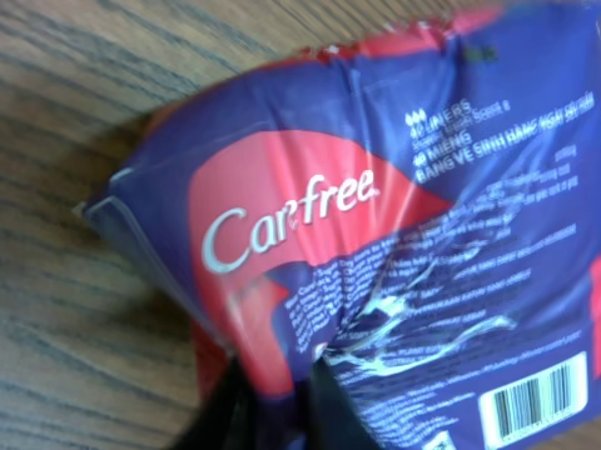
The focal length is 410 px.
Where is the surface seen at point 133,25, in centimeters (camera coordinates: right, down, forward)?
(-4.9, -5.9, 11.6)

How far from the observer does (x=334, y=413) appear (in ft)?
0.21

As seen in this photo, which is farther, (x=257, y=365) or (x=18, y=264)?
(x=18, y=264)

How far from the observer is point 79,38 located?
0.11 m

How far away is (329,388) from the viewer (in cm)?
7.3

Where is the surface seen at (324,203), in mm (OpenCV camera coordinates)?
(5, -5, 85)

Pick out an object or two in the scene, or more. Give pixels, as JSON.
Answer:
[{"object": "purple pack", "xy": [406, 238]}, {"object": "barcode", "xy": [531, 406]}]

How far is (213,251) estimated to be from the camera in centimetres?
7.7

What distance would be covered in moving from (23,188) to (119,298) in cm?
4.1

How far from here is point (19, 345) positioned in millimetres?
110

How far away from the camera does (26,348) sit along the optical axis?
11.1cm

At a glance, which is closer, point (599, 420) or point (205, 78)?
point (205, 78)

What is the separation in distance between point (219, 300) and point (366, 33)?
123mm

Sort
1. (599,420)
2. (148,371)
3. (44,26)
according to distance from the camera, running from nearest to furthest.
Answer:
(44,26), (148,371), (599,420)

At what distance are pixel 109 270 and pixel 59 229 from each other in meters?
0.02

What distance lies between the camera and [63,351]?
0.12m

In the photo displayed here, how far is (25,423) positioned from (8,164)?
74 millimetres

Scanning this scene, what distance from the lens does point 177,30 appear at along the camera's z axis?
122mm
